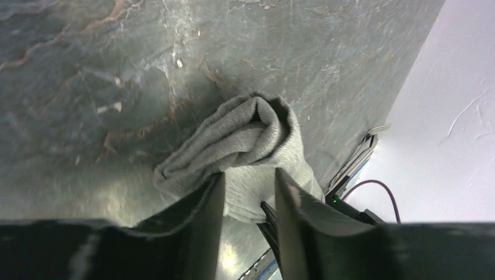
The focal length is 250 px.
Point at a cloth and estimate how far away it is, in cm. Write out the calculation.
Position in the image: (244, 142)
Edges: (162, 190), (301, 140)
Size in the image = √((301 − 162)² + (190 − 140)²) = 148 px
Real size ≈ 8.6 cm
Distance = focal length × real size ÷ size in the image = 250 × 8.6 ÷ 148 = 14.5 cm
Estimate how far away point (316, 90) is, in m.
0.23
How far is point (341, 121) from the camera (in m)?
0.34
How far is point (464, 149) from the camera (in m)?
0.59
